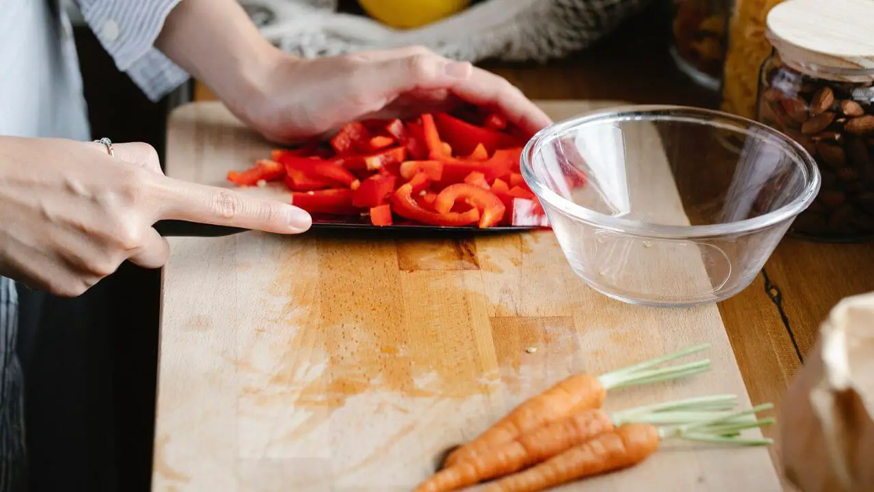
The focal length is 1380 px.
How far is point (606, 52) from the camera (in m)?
1.09
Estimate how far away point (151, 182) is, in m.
0.71
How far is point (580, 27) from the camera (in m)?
1.04
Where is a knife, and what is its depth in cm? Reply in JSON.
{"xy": [227, 231], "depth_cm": 79.6}
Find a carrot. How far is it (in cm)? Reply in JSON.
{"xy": [575, 399], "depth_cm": 67.8}
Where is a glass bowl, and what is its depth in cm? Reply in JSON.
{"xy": [668, 198], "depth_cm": 82.8}
